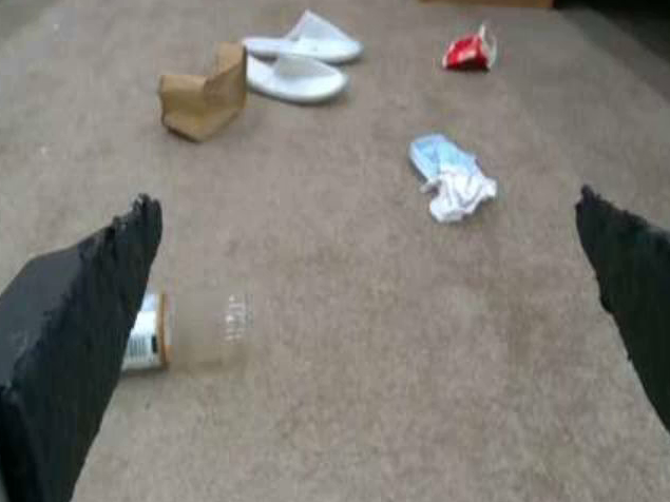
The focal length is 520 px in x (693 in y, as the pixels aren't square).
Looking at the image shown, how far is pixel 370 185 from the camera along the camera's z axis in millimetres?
745

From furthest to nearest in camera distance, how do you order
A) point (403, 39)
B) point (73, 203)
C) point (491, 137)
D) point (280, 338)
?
point (403, 39)
point (491, 137)
point (73, 203)
point (280, 338)

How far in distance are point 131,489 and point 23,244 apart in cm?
32.5

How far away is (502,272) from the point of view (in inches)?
24.49

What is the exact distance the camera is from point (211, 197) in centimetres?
69.9

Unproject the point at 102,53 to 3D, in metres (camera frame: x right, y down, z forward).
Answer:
(-0.486, -0.311, 1.054)

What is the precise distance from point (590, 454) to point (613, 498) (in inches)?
1.35

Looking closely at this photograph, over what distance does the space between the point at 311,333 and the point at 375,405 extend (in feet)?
0.305

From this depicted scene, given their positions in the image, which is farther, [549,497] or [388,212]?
[388,212]

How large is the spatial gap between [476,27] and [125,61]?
0.856m

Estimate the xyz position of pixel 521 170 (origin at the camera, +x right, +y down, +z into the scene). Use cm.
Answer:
(29.2, -9.5, 80.1)

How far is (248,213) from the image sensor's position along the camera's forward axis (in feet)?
2.218

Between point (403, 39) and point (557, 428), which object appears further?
point (403, 39)

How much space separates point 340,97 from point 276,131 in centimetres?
16.7

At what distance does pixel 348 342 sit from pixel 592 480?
0.234 meters

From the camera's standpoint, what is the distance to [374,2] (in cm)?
144.5

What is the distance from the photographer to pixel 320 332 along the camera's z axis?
1.756 feet

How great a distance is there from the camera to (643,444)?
1.514 ft

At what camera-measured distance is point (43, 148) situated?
30.08 inches

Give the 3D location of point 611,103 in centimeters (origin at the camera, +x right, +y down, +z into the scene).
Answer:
(55.1, -22.1, 101.4)

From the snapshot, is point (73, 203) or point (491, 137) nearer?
point (73, 203)

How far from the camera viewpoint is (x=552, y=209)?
0.727 metres

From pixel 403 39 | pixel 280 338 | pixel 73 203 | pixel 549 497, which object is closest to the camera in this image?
pixel 549 497
